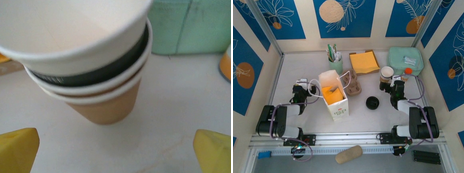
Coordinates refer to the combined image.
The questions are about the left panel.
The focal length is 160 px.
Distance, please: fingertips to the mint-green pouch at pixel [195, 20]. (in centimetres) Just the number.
15

